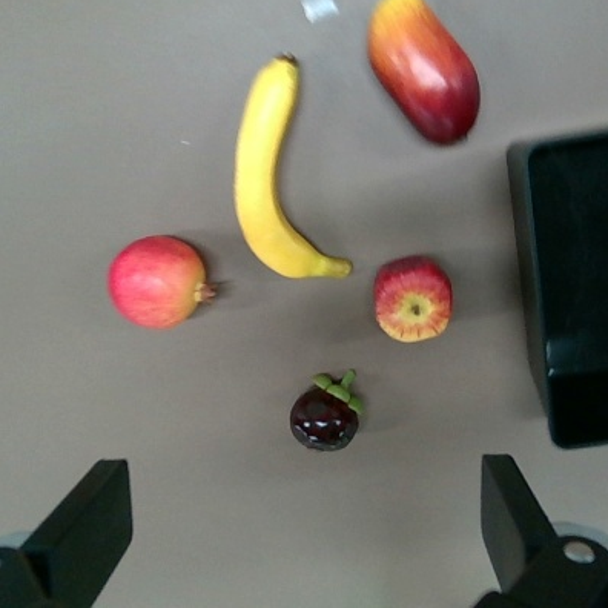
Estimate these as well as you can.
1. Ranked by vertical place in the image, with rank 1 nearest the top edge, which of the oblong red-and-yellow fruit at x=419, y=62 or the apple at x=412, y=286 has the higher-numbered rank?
the apple
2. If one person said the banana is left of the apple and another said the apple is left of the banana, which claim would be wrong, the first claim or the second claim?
the second claim
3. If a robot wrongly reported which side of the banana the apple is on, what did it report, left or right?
left
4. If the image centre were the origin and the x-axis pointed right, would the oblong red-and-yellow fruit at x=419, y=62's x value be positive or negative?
positive
